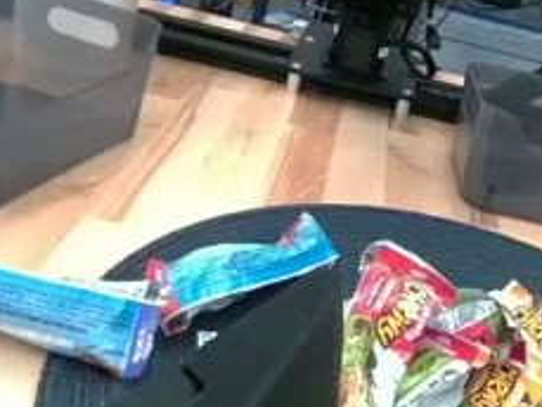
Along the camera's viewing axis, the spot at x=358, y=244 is 49.4 centimetres out.
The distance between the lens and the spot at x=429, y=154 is 66.2 centimetres.
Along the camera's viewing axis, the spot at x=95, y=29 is 59.0 centimetres out.
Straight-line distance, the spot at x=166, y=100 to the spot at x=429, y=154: 22.8 centimetres.
